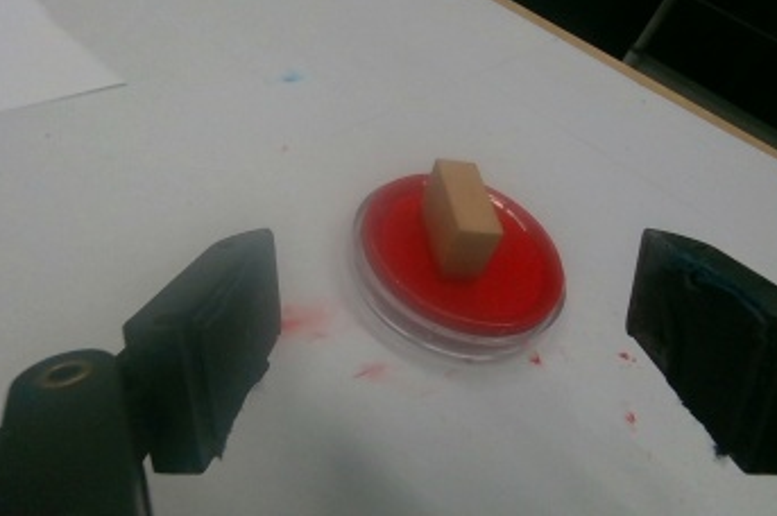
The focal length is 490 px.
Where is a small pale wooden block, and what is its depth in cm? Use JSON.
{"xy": [460, 222], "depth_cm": 14.8}
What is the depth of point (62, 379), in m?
0.059
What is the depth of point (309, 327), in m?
0.152
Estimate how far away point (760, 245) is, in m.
0.279
